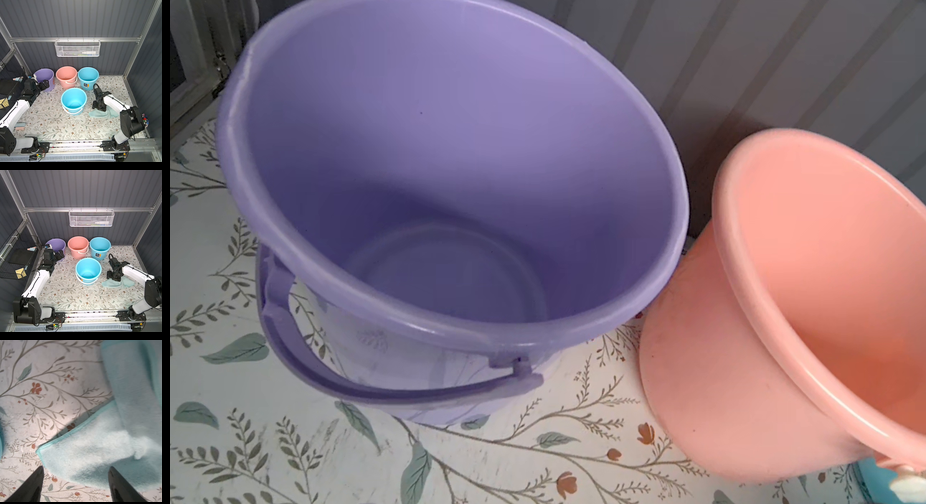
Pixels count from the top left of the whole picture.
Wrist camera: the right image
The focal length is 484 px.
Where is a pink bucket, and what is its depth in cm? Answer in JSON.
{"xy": [861, 301], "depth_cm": 39.1}
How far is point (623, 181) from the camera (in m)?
0.298
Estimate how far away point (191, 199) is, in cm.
33.2
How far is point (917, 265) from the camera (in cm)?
35.7
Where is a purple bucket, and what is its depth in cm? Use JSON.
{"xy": [449, 160], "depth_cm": 34.4}
